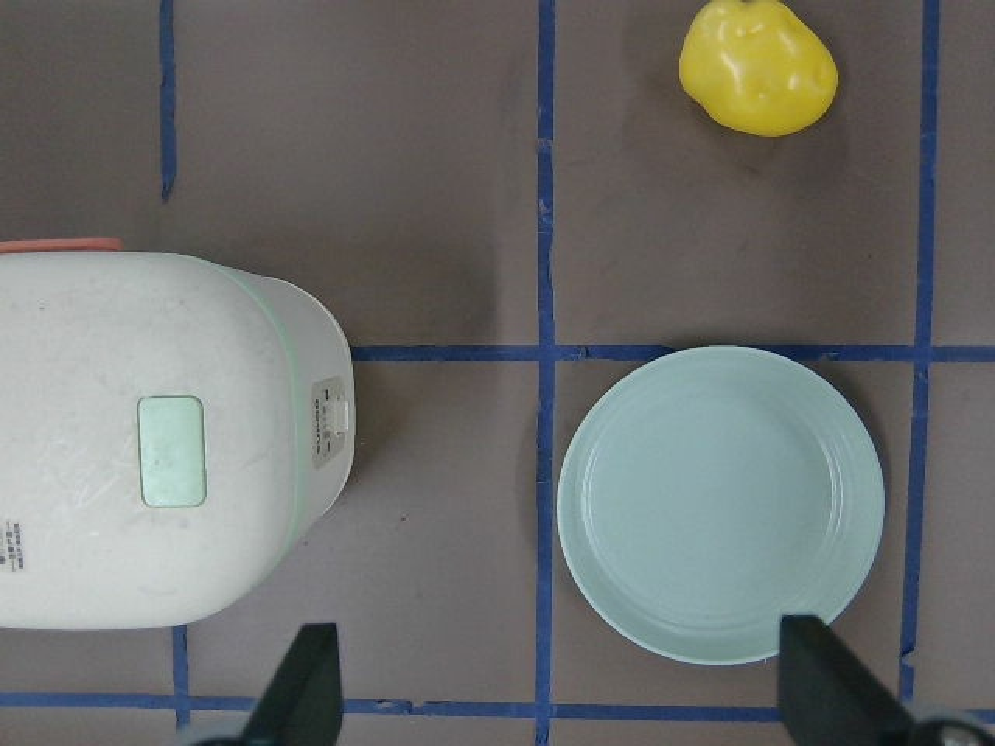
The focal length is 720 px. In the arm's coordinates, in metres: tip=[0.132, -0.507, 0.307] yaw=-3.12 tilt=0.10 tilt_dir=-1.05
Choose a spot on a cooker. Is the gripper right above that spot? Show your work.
Cooker: pixel (142, 451)
Where the gripper would land: (543, 457)
Offset right in the image ≈ -0.163 m
Offset up in the image ≈ 0.029 m
Image right, in the arm's axes = (cos(yaw), sin(yaw)) = (cos(-3.12), sin(-3.12)) = (-1.000, -0.022)
Image up, in the arm's axes = (-sin(yaw), cos(yaw)) = (0.022, -1.000)
Move = offset right * image right + offset up * image up = -0.163 * (-1.000, -0.022) + 0.029 * (0.022, -1.000) = (0.164, -0.025) m
Goal = tip + move = (0.132, -0.507) + (0.164, -0.025) = (0.296, -0.532) m
Length of the move = sqrt(0.164^2 + (-0.025)^2) = 0.166 m
Lined up (within 0.02 m)? 0.166 >= 0.02, so no
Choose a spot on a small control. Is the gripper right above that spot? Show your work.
Small control: pixel (330, 425)
Where the gripper would land: (543, 457)
Offset right in the image ≈ -0.112 m
Offset up in the image ≈ 0.031 m
Image right, in the arm's axes = (cos(yaw), sin(yaw)) = (cos(-3.12), sin(-3.12)) = (-1.000, -0.022)
Image up, in the arm's axes = (-sin(yaw), cos(yaw)) = (0.022, -1.000)
Move = offset right * image right + offset up * image up = -0.112 * (-1.000, -0.022) + 0.031 * (0.022, -1.000) = (0.113, -0.029) m
Goal = tip + move = (0.132, -0.507) + (0.113, -0.029) = (0.245, -0.536) m
Length of the move = sqrt(0.113^2 + (-0.029)^2) = 0.117 m
Lined up (within 0.02 m)? 0.117 >= 0.02, so no
